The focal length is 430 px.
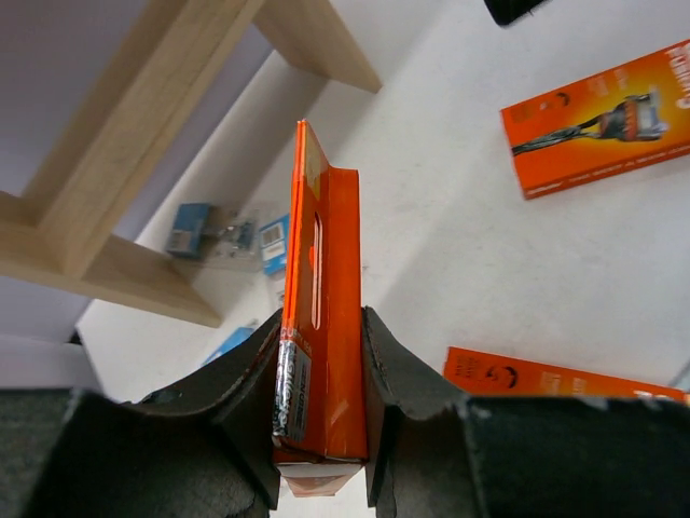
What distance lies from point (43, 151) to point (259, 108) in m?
0.311

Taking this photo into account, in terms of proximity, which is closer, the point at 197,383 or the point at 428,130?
the point at 197,383

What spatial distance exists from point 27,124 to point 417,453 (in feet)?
2.252

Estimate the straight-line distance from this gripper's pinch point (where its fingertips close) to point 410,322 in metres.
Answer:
0.310

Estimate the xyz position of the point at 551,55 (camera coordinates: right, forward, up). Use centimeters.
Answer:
(22.8, 45.7, 22.7)

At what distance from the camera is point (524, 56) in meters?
0.473

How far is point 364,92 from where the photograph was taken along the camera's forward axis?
57.8 centimetres

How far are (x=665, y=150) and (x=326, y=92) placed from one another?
0.424 m

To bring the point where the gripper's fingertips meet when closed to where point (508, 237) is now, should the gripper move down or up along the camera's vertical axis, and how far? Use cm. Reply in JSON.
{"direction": "up", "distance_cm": 4.3}

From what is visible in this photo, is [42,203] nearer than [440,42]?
Yes

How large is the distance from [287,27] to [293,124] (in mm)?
131

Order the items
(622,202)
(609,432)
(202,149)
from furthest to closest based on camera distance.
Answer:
(202,149), (622,202), (609,432)

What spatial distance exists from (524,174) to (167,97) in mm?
354

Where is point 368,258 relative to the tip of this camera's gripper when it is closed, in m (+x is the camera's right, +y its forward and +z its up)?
(0.035, 0.346, 0.023)

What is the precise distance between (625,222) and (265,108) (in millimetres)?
522

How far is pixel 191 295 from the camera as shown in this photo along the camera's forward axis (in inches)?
23.32

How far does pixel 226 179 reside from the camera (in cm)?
66.5

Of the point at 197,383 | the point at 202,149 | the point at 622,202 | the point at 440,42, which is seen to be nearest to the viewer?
the point at 197,383

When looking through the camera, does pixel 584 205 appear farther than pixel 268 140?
No

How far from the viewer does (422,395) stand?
7.3 cm

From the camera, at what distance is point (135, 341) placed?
659 millimetres

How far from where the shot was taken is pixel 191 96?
1.310 ft

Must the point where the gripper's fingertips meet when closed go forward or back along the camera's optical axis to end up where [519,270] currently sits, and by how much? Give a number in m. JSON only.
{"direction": "forward", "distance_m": 0.257}

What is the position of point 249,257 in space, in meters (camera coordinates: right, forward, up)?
(-0.129, 0.588, 0.009)

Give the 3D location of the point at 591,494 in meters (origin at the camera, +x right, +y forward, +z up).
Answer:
(0.017, 0.029, -0.016)

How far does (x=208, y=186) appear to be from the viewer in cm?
68.3

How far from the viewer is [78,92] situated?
1.854 feet
